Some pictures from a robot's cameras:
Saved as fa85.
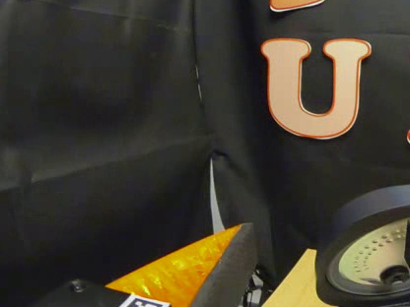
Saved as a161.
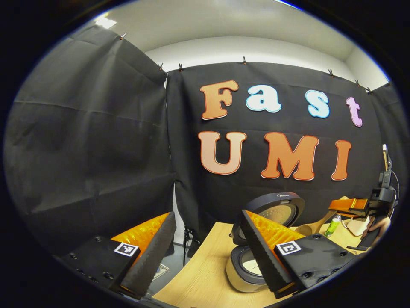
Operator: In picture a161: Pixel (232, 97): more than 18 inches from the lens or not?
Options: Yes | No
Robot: Yes
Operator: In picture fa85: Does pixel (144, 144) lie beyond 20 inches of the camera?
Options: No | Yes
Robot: Yes
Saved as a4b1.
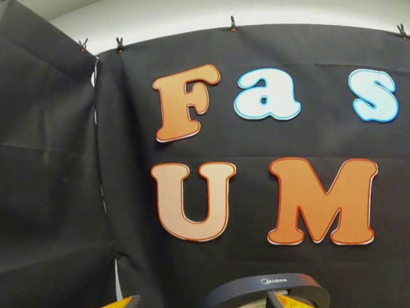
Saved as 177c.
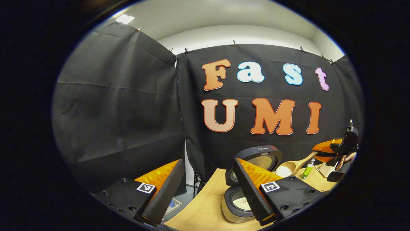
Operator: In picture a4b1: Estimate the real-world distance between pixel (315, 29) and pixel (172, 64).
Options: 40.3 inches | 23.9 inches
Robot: 23.9 inches
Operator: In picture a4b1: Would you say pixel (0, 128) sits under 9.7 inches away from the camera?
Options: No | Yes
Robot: No
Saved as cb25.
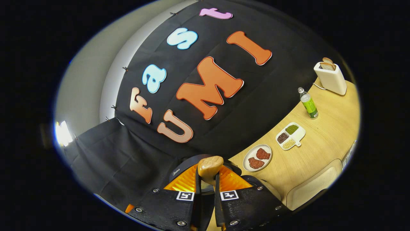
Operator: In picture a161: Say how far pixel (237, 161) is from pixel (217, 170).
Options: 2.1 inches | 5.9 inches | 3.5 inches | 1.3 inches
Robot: 5.9 inches
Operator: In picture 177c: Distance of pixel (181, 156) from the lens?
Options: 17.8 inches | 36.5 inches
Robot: 36.5 inches
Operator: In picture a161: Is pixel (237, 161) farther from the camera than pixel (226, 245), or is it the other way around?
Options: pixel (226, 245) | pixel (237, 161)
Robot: pixel (237, 161)
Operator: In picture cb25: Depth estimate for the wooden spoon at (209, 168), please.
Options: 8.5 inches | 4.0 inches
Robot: 4.0 inches
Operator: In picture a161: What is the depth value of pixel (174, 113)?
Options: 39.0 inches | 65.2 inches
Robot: 39.0 inches
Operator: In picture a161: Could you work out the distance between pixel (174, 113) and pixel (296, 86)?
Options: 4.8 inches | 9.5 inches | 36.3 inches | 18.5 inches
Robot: 36.3 inches
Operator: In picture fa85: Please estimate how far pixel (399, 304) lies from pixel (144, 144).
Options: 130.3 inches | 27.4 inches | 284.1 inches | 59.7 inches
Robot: 27.4 inches
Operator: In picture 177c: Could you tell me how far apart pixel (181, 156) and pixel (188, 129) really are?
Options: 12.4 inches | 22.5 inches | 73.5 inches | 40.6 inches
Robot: 12.4 inches
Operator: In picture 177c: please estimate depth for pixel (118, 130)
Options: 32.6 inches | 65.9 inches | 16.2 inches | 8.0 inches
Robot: 16.2 inches
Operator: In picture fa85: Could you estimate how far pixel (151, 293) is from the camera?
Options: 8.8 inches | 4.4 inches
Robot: 4.4 inches
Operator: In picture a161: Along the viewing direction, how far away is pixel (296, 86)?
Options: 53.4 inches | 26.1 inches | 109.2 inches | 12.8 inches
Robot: 26.1 inches
